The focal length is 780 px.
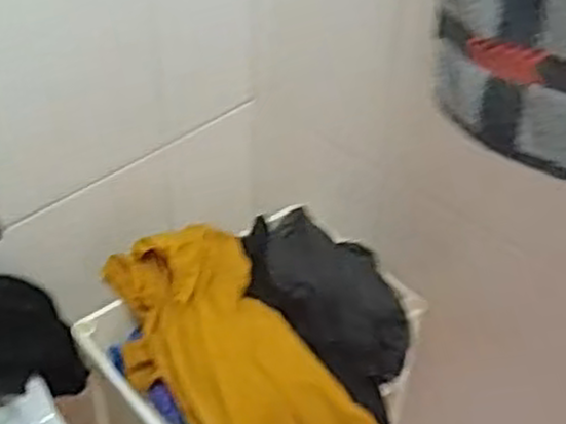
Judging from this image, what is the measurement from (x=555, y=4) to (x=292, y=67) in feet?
1.707

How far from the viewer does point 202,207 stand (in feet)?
3.281

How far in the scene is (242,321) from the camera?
0.796m

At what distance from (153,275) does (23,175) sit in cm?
17.6

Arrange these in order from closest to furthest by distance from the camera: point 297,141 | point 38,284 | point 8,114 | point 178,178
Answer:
point 8,114, point 38,284, point 178,178, point 297,141

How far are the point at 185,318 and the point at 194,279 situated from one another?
0.139ft

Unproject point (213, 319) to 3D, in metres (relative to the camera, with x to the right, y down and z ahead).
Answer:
(-0.071, 0.107, 0.787)

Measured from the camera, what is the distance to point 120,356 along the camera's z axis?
2.894ft

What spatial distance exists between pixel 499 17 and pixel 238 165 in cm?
54.4

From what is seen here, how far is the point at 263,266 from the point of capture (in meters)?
0.878

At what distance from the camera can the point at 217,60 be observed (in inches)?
36.15

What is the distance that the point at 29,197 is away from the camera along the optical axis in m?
0.809

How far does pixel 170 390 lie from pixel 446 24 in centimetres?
46.0

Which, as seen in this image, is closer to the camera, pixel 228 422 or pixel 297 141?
pixel 228 422

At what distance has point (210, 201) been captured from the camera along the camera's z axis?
3.331ft

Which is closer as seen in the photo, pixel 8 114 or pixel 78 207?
pixel 8 114

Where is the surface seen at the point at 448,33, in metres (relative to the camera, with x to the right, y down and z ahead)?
(0.116, -0.128, 0.577)

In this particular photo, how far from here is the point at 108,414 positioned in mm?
974

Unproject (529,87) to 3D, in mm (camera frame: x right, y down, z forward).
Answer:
(160, -83, 547)

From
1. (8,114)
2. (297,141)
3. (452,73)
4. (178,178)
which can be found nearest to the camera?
(452,73)

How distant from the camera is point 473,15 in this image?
547mm

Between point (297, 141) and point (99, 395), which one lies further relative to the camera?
point (297, 141)

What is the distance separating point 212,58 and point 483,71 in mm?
414
